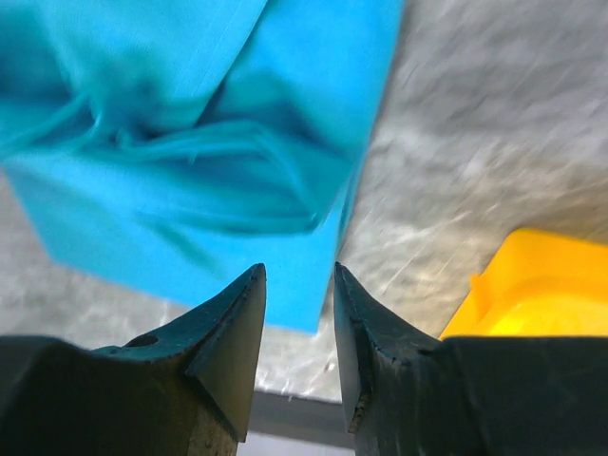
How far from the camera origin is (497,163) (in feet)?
0.615

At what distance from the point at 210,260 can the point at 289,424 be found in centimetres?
29.1

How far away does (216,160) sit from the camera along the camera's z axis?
177 mm

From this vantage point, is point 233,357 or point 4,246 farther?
point 4,246

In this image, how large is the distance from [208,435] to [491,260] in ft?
0.672

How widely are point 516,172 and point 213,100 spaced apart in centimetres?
15.5

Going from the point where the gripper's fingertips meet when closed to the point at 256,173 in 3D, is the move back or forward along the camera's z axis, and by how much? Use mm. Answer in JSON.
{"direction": "forward", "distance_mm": 28}

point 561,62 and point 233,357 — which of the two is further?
point 561,62

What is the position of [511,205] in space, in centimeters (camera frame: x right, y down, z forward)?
(10.9, -1.1, 20.2)

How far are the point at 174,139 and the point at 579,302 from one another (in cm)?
18.8

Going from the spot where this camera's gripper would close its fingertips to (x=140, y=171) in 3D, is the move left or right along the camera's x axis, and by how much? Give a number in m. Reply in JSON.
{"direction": "left", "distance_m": 0.074}

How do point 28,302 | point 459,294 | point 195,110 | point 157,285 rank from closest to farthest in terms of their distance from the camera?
point 195,110
point 459,294
point 157,285
point 28,302

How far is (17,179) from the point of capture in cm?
24.2

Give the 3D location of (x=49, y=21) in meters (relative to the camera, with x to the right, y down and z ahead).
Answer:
(-0.112, -0.088, 0.158)

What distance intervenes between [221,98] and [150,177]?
0.163 feet

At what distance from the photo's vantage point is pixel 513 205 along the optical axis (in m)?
0.201

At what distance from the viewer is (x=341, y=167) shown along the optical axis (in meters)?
0.181

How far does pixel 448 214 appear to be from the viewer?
213 mm

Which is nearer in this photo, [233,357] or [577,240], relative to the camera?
[233,357]

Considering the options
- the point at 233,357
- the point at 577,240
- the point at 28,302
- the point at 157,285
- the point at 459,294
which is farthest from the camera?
the point at 28,302

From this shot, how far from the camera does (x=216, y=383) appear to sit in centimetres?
7.8

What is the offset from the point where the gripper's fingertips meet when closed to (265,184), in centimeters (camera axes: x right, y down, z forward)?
(-1.6, -3.8, 2.8)

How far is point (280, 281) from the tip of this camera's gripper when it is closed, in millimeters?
118

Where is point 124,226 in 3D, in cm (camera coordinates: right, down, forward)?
(-12.7, 0.0, 25.2)

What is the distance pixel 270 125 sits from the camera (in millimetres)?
181

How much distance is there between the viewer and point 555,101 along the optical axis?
0.163 meters

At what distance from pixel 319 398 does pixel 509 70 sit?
1.166 ft
